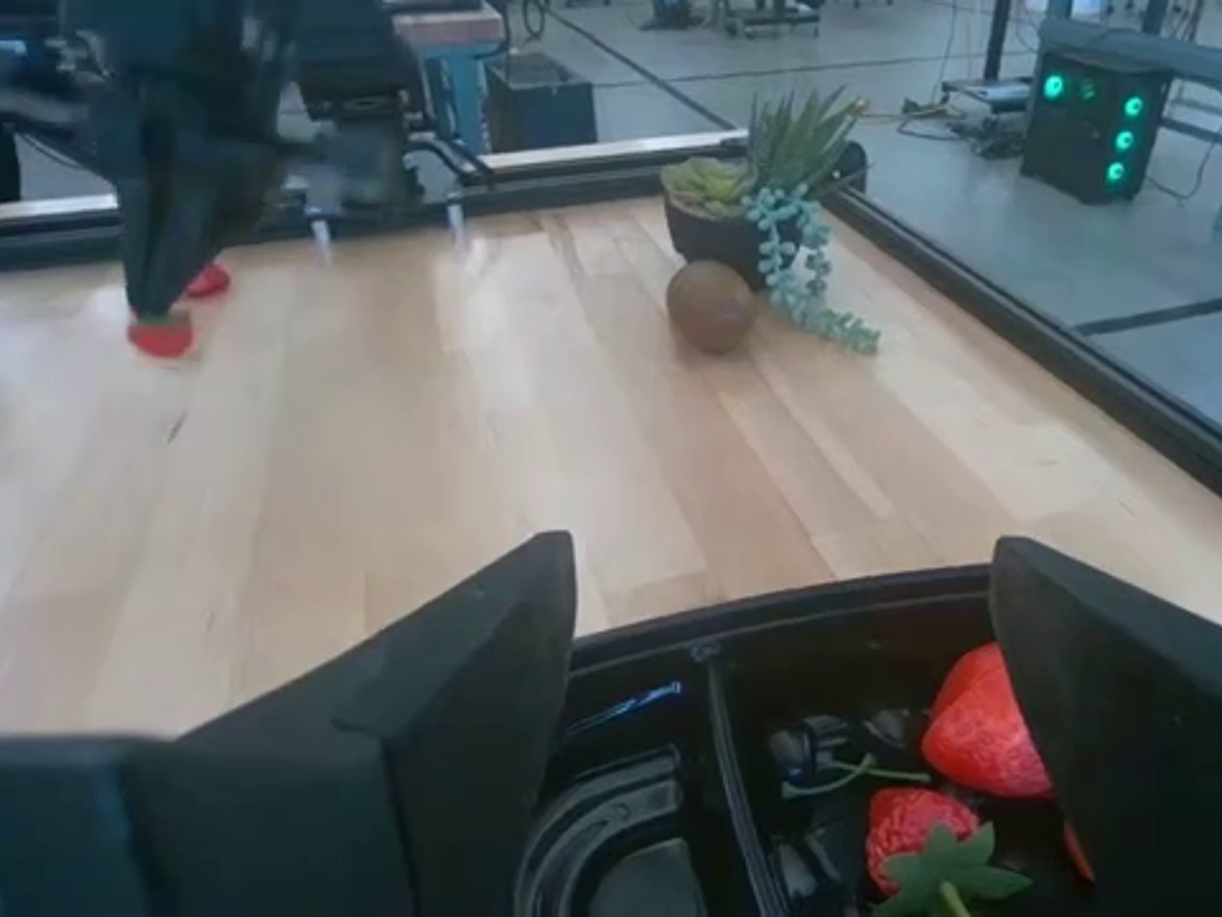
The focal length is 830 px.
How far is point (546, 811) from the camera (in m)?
0.25
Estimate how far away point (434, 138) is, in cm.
69.2
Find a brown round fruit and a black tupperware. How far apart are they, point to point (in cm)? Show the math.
Brown round fruit: pixel (709, 304), depth ≈ 48.9 cm
Black tupperware: pixel (655, 635), depth ≈ 25.3 cm
Difference in the image plane ≈ 14.5 cm
Depth difference = 48.9 - 25.3 = 23.6 cm
Total distance = sqrt(difference in the image plane^2 + depth difference^2) = sqrt(14.5^2 + 23.6^2) = 27.7 cm
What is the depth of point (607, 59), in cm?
402.1
